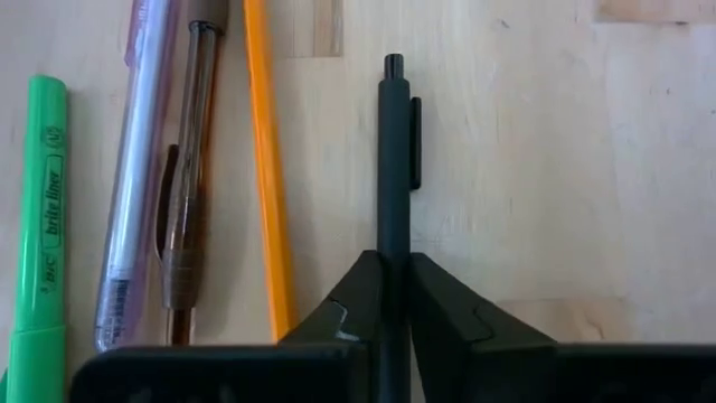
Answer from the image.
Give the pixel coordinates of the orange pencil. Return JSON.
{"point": [269, 168]}

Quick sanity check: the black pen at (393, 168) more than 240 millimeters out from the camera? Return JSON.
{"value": false}

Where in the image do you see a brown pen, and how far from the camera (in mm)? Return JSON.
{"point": [184, 168], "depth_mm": 112}

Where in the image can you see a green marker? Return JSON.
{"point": [40, 224]}

